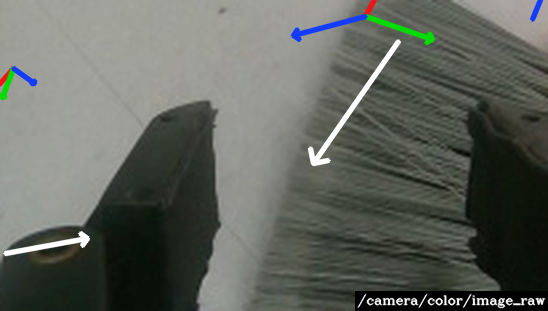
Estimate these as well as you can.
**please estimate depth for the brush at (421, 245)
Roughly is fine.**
The depth is 15 cm.

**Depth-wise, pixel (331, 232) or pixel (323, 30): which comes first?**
The closer one is pixel (331, 232).

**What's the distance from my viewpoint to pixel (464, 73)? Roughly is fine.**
Pixel (464, 73) sits about 17 cm away.

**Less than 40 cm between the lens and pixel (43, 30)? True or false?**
true

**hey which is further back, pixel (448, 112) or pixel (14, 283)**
The more distant is pixel (448, 112).

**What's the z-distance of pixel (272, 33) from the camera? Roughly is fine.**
Close to 18 cm.

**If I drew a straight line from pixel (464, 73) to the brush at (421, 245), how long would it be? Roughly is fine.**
Best guess: 6 cm.

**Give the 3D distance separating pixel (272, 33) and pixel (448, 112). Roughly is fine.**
Approximately 6 cm.

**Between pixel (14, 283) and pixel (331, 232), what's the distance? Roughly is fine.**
The distance is about 10 cm.

